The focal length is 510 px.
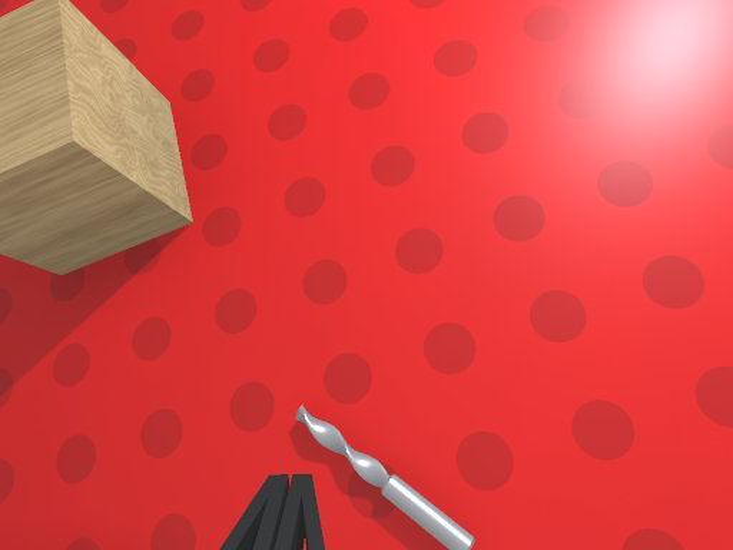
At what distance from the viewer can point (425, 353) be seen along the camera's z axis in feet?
0.55

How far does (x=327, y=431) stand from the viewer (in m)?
0.16

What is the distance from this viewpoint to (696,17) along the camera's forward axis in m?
0.18

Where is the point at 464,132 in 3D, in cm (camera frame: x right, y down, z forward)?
(3.6, -5.2, 18.5)

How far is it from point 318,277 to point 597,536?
0.12 metres

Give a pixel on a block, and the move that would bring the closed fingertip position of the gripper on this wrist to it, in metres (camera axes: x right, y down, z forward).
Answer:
[80, 143], offset (-0.067, -0.085, 0.040)

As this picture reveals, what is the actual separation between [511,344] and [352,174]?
0.09 metres

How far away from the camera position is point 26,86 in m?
0.16

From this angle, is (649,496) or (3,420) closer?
(649,496)

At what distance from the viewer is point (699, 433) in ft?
0.47

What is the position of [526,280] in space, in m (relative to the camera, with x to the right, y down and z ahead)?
(0.052, 0.002, 0.165)

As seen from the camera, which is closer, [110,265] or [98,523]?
[98,523]

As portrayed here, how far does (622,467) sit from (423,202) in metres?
0.10

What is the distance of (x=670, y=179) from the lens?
0.536ft

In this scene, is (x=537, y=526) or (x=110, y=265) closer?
(x=537, y=526)

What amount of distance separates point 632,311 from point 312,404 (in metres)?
0.10

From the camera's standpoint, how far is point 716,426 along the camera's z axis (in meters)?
0.14

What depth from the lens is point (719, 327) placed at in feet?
0.49
